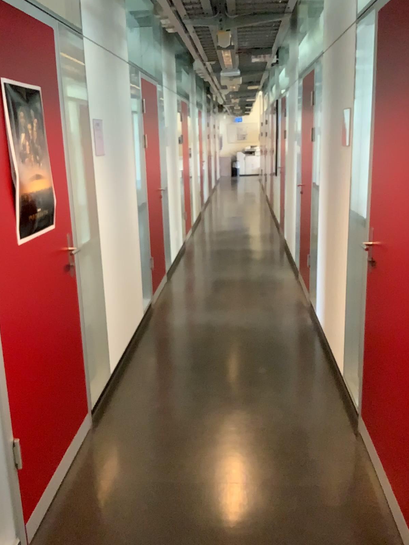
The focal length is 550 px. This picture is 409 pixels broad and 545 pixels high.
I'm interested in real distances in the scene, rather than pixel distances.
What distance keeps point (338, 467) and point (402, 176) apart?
1425 millimetres

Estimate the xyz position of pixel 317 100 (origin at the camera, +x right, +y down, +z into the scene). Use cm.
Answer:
(88, -134, 429)

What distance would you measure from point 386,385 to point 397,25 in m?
1.40

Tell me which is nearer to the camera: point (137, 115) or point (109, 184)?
point (109, 184)

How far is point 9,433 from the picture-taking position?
1.98 meters

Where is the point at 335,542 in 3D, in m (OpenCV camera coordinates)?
(0.52, 1.07, 2.19)

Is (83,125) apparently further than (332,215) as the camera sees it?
No

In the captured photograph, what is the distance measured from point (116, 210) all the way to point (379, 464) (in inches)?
98.5

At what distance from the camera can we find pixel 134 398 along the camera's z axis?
11.3 ft

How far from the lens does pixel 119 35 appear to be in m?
3.93

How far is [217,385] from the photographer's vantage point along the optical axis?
3600mm

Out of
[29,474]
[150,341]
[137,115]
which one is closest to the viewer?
[29,474]

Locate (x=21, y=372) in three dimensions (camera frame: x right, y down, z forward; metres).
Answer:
(-0.73, 0.40, 2.17)

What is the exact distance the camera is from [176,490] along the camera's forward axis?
251 centimetres

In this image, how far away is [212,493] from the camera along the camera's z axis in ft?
8.17

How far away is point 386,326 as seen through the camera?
2344mm

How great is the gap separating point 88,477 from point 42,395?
52cm

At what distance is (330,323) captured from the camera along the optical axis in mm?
3994

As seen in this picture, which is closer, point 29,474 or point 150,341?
point 29,474

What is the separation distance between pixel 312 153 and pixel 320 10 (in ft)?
3.61

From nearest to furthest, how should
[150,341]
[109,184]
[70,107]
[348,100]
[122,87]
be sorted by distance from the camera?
1. [70,107]
2. [348,100]
3. [109,184]
4. [122,87]
5. [150,341]

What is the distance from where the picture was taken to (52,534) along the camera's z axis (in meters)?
2.26

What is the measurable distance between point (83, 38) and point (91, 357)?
1.85 metres
